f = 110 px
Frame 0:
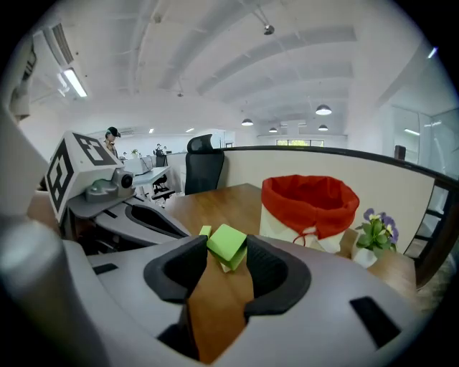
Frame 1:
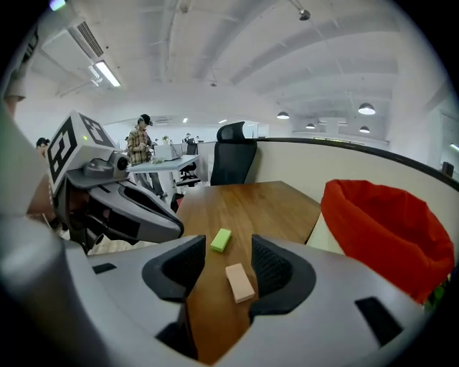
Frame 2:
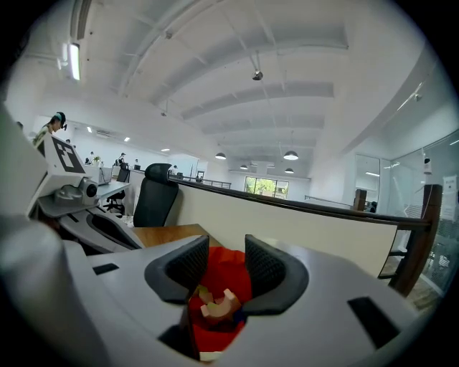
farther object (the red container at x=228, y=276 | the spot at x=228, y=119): the spot at x=228, y=119
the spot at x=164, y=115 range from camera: 2.97 metres
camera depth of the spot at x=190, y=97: 2.87 metres
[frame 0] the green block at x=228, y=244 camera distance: 0.10 metres
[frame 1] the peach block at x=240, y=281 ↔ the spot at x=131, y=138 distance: 2.30 metres
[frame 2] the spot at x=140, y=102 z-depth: 2.67 metres
